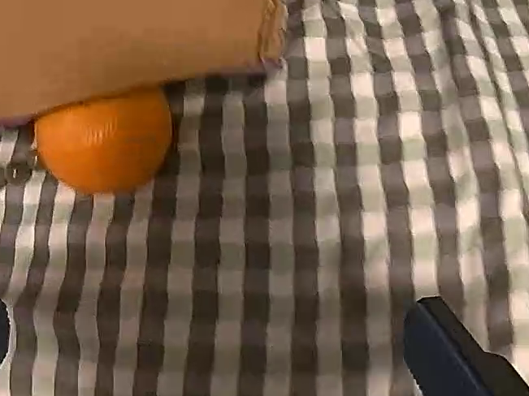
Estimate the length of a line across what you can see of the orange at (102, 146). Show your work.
Physical span ≈ 5.2 cm
Endpoints: (40, 159), (172, 132)
Apparent span = √((172 - 40)² + (159 - 132)²) = 135 px
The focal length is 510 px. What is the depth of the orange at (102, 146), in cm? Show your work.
Depth = focal length × physical span / apparent span = 510 × 5.2 / 135 = 19.6 cm
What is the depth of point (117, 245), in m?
0.19
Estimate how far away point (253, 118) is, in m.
0.20
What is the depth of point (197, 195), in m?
0.19
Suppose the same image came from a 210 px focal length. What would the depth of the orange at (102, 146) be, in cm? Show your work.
Depth = focal length × physical span / apparent span = 210 × 5.2 / 135 = 8.1 cm
